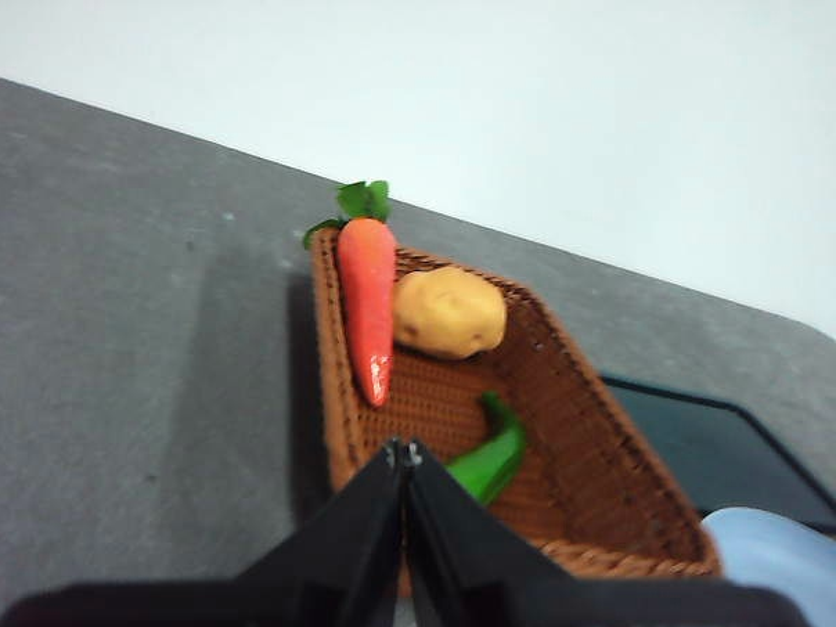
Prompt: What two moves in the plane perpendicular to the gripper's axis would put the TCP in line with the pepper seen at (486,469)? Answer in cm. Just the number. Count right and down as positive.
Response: 4.2, 10.6

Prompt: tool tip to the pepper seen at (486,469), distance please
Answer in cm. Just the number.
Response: 19.8

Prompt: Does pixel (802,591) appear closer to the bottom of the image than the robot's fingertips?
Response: yes

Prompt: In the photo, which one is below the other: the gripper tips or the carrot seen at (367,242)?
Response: the gripper tips

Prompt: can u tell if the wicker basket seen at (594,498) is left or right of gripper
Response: right

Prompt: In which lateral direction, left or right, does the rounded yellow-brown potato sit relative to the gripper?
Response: right

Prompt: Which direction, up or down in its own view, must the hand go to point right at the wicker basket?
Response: down

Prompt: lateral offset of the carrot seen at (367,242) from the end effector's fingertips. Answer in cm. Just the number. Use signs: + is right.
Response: -2.4

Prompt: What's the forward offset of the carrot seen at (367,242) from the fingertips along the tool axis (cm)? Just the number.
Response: 29.9

